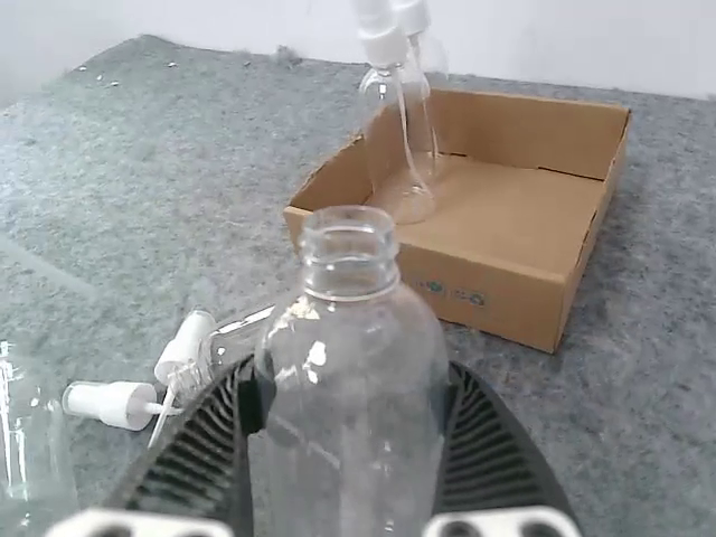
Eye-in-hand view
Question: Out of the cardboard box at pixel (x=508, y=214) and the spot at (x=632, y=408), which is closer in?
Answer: the spot at (x=632, y=408)

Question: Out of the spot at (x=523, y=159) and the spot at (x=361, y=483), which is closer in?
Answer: the spot at (x=361, y=483)

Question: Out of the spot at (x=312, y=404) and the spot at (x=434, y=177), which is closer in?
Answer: the spot at (x=312, y=404)

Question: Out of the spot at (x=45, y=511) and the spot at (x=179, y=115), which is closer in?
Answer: the spot at (x=45, y=511)

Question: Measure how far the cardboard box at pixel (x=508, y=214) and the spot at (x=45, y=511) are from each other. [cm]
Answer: 29.9cm

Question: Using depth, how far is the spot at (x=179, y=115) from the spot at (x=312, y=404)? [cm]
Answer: 46.3cm

